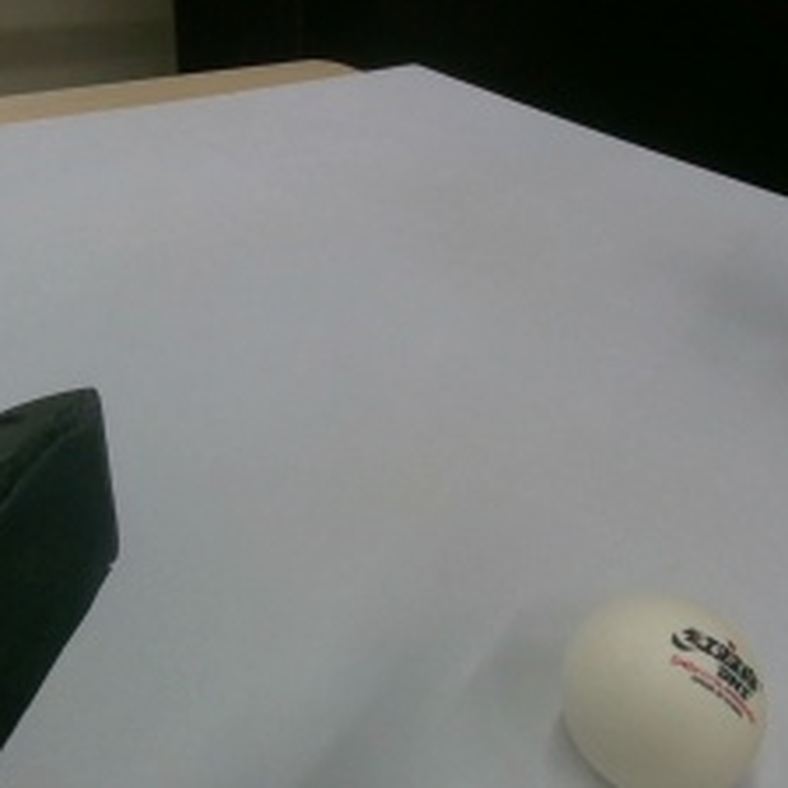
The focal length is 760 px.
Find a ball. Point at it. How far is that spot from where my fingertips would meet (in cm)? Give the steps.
Where the fingertips would meet: pixel (460, 418), depth: about 11.4 cm
Ball: pixel (667, 698), depth: about 14.4 cm
Forward = object depth - fingertip depth = 14.4 - 11.4 = 3.0 cm
Right of the fingertips: about 4.2 cm
Down from the fingertips: about 5.5 cm
Distance = sqrt(forward^2 + right^2 + down^2) = sqrt(3.0^2 + 4.2^2 + 5.5^2) = 7.5 cm
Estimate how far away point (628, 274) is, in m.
0.37
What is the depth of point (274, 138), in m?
0.44
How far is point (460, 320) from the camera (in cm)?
31.1
